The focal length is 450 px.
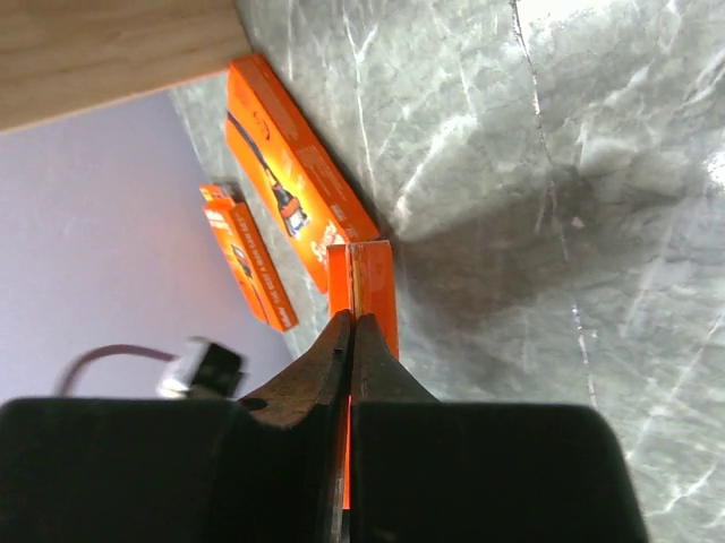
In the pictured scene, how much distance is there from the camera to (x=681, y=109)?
0.493 feet

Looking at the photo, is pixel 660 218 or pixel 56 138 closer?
pixel 660 218

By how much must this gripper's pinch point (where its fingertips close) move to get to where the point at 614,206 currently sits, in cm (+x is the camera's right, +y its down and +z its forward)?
(10.7, -4.5, 3.5)

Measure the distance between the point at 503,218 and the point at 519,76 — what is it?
72 mm

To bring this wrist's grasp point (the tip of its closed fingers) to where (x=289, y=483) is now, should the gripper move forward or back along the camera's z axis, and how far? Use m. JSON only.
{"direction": "back", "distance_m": 0.095}

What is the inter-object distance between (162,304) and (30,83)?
385mm

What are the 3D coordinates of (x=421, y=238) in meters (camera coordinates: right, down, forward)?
(0.034, -0.021, 0.296)

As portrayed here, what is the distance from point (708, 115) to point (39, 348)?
2.170ft

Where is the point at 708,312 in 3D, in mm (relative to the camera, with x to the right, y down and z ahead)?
(135, 17, 176)

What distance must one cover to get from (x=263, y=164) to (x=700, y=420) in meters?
0.322

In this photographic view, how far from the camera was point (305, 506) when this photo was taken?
0.060 m

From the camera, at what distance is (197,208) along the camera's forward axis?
0.621 meters

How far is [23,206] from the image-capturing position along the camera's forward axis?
0.514 meters

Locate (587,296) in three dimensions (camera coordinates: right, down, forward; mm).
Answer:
(106, 14, 216)

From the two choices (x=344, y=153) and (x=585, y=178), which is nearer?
(x=585, y=178)

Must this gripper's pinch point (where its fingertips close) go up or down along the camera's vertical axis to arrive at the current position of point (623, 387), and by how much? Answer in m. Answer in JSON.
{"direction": "down", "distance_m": 0.042}

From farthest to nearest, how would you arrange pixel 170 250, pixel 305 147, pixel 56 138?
1. pixel 170 250
2. pixel 56 138
3. pixel 305 147

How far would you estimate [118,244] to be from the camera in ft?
1.878

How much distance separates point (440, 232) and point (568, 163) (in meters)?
0.100

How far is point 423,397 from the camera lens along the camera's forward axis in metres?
0.080

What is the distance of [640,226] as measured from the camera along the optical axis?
0.180m

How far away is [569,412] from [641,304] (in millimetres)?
194

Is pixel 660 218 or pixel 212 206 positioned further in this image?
pixel 212 206

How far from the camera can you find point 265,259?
0.548 meters

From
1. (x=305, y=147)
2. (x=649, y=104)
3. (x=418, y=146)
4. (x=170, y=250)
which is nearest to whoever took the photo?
(x=649, y=104)

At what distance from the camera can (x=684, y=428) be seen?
0.209 meters

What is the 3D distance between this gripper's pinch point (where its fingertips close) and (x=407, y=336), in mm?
234
